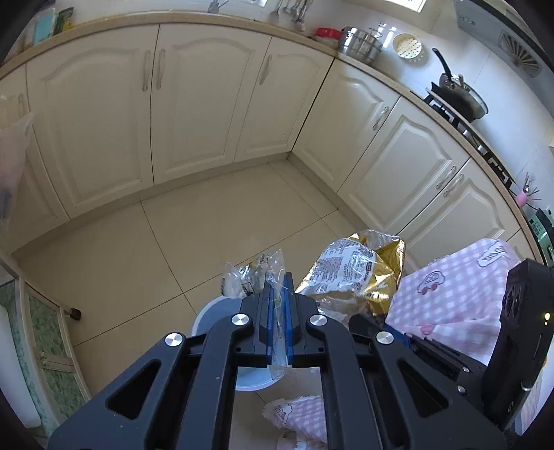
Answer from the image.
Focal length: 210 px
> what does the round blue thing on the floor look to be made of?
Plastic, by the look of it
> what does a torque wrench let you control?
How tightly a bolt is turned
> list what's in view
Cream cabinets, a countertop with a stove and pans, a tiled floor, a crinkly gold and silver wrapper, a patterned cloth, a round blue item and the black gripper.
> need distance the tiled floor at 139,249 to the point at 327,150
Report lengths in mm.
roughly 1052 mm
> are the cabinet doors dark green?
No, they're cream
